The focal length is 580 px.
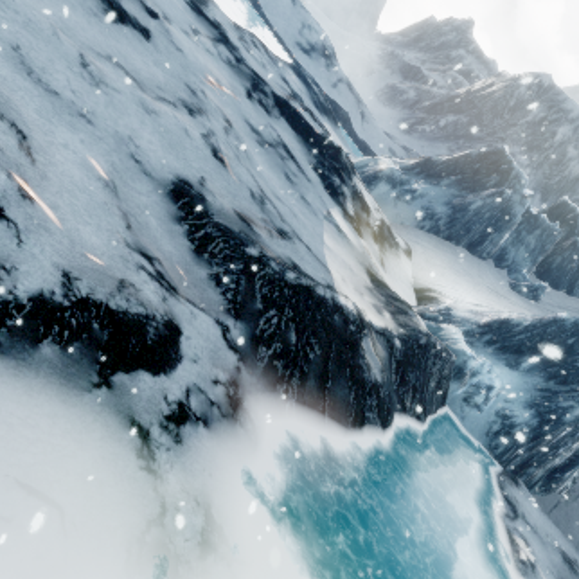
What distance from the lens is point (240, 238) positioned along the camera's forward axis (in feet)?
32.5

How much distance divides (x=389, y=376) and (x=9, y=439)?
949 cm

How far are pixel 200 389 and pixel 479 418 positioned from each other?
1361 centimetres

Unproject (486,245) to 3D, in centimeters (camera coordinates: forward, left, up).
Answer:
(3120, -1102, 239)

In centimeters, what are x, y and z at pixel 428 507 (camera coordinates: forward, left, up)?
(1176, -300, -469)

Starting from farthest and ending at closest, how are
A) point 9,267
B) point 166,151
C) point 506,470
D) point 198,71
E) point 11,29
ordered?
point 506,470 → point 198,71 → point 166,151 → point 11,29 → point 9,267

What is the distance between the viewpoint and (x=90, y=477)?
5.17m

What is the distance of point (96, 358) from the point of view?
5.94 m

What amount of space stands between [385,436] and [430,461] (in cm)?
290

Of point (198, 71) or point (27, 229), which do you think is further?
point (198, 71)

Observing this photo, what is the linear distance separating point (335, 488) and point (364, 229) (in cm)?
1353

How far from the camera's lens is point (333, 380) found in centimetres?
1026

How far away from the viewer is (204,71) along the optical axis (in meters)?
16.4

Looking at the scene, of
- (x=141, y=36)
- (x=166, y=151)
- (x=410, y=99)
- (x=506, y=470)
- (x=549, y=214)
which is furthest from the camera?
(x=410, y=99)

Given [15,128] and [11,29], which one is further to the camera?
[11,29]

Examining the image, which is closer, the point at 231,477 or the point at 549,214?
the point at 231,477

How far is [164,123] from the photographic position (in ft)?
36.9

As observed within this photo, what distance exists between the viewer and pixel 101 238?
7183mm

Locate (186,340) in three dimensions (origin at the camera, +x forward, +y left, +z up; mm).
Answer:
(7262, 1242, -657)

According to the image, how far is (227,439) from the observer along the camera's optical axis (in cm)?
705

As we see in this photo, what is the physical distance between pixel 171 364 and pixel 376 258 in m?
14.9

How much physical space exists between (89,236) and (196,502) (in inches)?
129

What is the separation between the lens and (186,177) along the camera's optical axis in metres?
10.4
